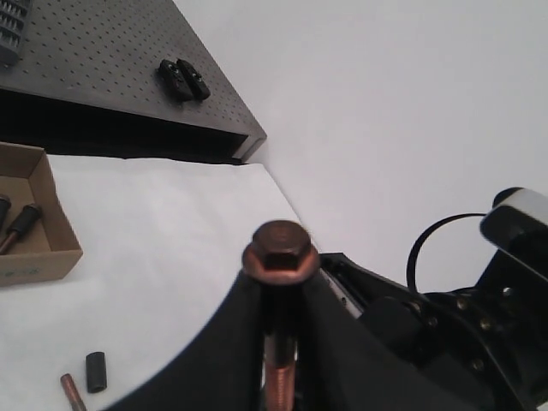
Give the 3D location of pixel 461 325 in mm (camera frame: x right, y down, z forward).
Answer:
(90, 67, 206)

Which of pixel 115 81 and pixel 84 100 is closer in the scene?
pixel 84 100

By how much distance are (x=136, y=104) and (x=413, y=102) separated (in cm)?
48.6

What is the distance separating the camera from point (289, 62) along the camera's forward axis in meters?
0.933

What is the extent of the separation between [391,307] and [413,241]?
603 millimetres

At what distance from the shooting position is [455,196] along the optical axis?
0.740 m

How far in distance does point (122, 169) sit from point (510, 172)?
0.616 metres

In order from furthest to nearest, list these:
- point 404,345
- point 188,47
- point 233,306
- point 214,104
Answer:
point 188,47 > point 214,104 > point 404,345 > point 233,306

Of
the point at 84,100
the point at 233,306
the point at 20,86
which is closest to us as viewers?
the point at 233,306

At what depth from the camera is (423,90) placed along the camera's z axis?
2.511 feet

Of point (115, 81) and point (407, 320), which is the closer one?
point (407, 320)

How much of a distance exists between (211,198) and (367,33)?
437 mm

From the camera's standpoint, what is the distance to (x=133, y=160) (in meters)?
0.681

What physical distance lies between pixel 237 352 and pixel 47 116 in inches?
23.78

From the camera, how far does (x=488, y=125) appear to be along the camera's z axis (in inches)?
27.79

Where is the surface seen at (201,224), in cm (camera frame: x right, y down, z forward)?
(-11.9, 6.1, 69.2)

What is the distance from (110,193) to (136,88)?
0.210 m

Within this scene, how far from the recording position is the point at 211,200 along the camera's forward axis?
0.759 m

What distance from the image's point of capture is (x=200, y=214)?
708 mm

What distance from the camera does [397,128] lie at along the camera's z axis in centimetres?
79.5

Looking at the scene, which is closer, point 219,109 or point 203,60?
point 219,109

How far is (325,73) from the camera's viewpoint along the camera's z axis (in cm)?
88.0

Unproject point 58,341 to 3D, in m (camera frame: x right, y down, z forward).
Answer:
(-0.213, 0.152, 0.421)
